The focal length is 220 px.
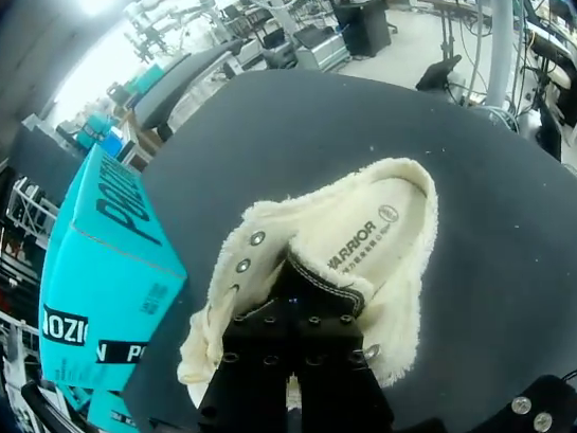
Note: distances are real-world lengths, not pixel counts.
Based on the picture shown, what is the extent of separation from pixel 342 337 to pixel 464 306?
12.6cm

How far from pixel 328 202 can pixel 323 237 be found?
0.079 ft

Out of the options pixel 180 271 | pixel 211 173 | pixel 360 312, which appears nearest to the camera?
pixel 360 312

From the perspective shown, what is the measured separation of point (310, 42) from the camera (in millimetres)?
1404

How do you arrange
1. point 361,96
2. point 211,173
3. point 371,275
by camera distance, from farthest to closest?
point 211,173 → point 361,96 → point 371,275

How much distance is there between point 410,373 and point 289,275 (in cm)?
12.3

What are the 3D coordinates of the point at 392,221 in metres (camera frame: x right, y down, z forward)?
(0.076, 0.004, 0.151)

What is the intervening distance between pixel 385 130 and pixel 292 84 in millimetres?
223

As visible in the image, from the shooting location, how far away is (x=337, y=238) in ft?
0.50

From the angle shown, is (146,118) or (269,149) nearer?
(269,149)

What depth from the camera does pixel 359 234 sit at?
0.507 ft

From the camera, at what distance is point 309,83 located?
13.40 inches

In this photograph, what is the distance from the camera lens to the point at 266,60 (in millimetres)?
1876

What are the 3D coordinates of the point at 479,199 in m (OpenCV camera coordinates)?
(0.174, -0.016, 0.149)

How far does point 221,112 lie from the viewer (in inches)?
16.58

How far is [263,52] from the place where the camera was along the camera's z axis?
1839mm

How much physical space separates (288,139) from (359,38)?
200.4 centimetres

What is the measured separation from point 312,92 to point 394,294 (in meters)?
0.32

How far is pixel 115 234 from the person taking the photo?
180mm

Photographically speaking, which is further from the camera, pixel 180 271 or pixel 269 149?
pixel 269 149

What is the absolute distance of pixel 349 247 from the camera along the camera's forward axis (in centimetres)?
15.3

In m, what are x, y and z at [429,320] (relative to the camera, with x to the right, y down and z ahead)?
(0.106, 0.078, 0.131)

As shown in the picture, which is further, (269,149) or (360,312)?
(269,149)
